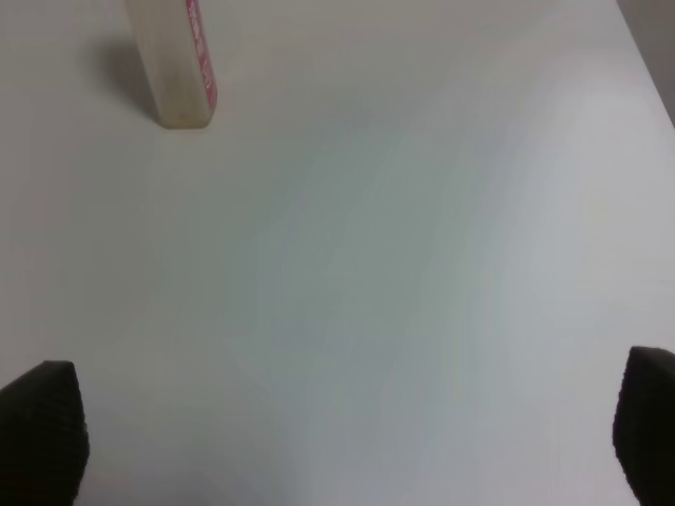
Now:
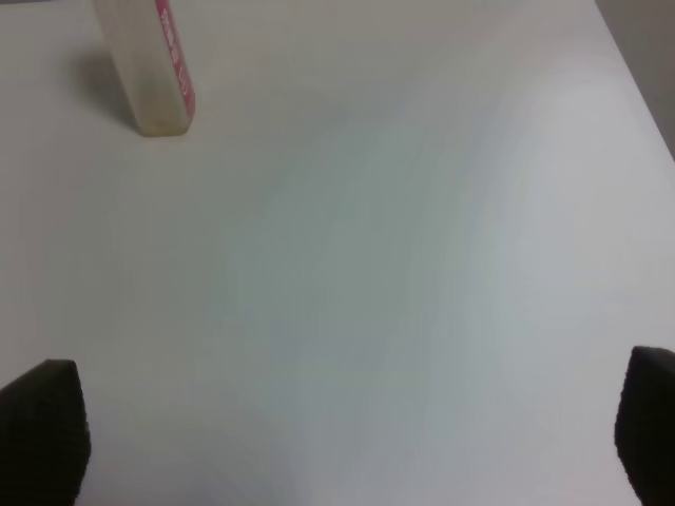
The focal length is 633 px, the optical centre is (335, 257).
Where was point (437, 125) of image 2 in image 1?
[457, 128]
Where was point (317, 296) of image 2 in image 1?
[333, 294]
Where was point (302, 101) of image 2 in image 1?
[323, 99]
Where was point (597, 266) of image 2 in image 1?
[614, 275]
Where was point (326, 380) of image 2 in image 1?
[338, 377]
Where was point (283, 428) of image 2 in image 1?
[294, 423]
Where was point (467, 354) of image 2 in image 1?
[481, 358]
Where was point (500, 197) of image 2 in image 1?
[519, 203]
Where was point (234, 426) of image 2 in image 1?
[246, 419]
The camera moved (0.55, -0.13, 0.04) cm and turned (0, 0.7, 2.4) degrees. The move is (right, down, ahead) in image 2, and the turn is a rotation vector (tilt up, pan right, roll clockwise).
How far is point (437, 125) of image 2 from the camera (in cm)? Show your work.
Match in image 1: (457, 128)
Lens distortion: small
With the camera's turn undone = (457, 128) rotated by (0, -0.7, -2.4) degrees = (444, 123)
Parallax in x = 444 − 437 = 7 px, too small to triangulate
Estimated depth ≈ 49.6 cm
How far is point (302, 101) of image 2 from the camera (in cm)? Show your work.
Match in image 1: (323, 99)
Lens distortion: small
With the camera's turn undone = (323, 99) rotated by (0, -0.7, -2.4) degrees = (309, 100)
Parallax in x = 309 − 302 = 7 px, too small to triangulate
Estimated depth ≈ 51.8 cm
